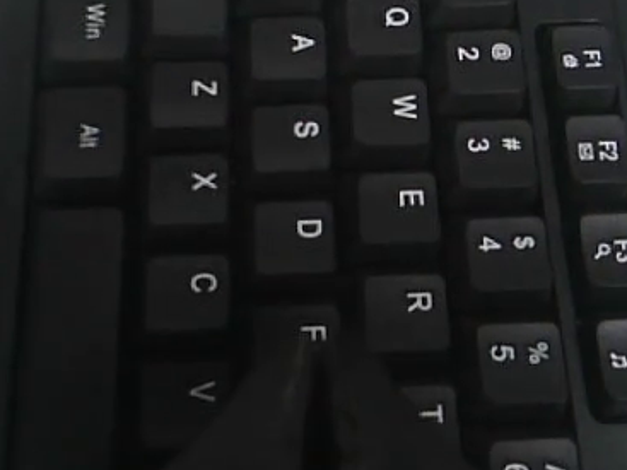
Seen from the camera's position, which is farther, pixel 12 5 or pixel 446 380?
pixel 12 5

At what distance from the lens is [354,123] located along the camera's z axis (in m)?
0.159

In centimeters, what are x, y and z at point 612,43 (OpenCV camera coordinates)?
(5.9, -3.8, 16.7)

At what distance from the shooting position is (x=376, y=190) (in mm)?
155

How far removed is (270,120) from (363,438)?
0.086 meters

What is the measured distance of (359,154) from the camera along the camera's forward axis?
0.158m

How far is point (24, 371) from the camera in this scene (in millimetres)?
147

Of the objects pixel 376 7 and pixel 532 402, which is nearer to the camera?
pixel 532 402

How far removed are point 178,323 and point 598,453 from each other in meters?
0.075

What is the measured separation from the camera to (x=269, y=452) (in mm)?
82

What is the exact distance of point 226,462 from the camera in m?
0.080

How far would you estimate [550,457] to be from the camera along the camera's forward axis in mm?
143

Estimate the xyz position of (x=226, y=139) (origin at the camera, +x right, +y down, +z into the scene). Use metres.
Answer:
(-0.017, -0.018, 0.159)

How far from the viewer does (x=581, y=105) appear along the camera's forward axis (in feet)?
0.533

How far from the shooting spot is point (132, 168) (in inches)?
6.18

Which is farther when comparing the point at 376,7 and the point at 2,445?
the point at 376,7

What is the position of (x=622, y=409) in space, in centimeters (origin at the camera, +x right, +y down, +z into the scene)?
(5.3, 3.0, 14.7)

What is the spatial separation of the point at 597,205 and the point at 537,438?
0.044 metres

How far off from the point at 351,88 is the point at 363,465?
96 mm

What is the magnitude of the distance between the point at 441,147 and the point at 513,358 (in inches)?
1.62

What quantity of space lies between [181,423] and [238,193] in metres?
0.042
